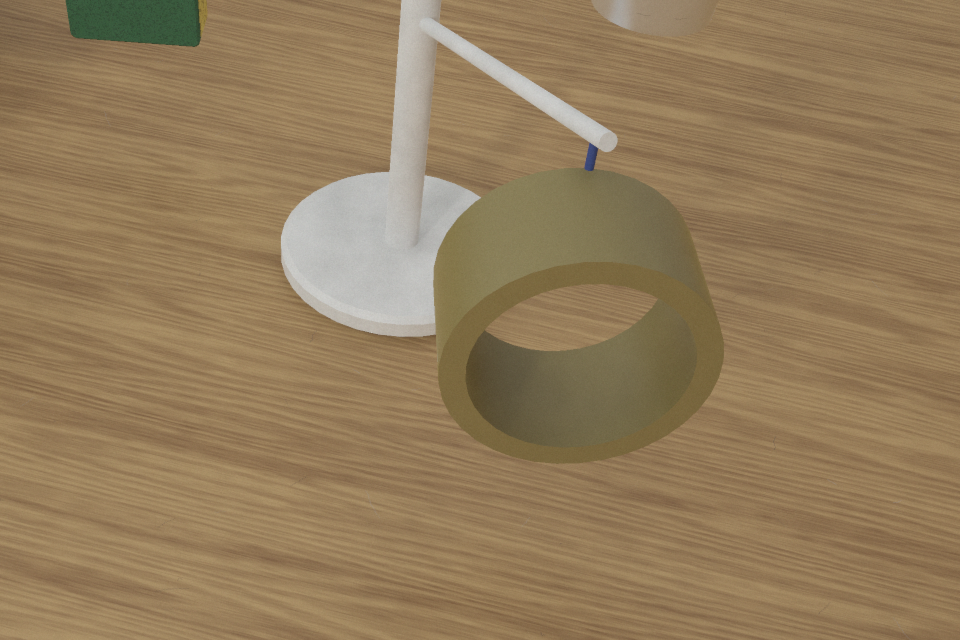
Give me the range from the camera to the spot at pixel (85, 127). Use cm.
66.1 cm.

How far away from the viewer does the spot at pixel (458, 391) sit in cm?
37.5 cm.

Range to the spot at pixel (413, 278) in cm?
57.4 cm.

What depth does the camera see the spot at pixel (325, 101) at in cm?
70.9 cm.

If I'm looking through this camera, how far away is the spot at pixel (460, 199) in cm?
62.6 cm.

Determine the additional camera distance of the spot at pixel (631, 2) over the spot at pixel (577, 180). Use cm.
15.6 cm.

